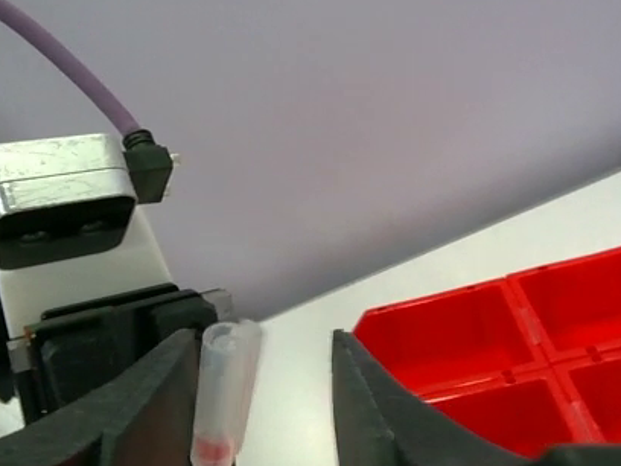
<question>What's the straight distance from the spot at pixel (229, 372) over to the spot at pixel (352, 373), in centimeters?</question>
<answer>Straight line: 3.5 cm.</answer>
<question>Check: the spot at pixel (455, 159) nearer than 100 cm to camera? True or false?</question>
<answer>True</answer>
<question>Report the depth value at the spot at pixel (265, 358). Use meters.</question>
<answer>It's 0.697 m away.</answer>
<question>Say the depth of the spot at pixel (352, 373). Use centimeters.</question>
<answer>That's 10.9 cm.</answer>
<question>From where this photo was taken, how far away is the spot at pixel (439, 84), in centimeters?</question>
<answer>Approximately 72.0 cm.</answer>
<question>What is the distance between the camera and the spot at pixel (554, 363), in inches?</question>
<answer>I'd estimate 19.4 in.</answer>
